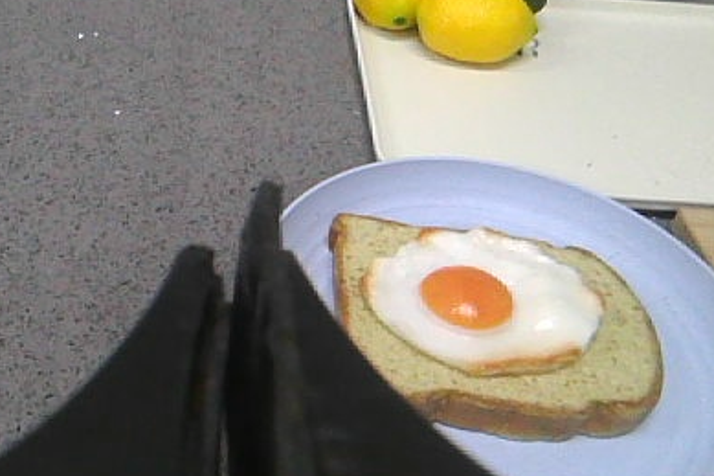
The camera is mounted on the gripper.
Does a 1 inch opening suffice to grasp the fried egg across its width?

no

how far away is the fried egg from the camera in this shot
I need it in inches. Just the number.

15.7

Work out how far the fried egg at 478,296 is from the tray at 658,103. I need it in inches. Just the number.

11.6

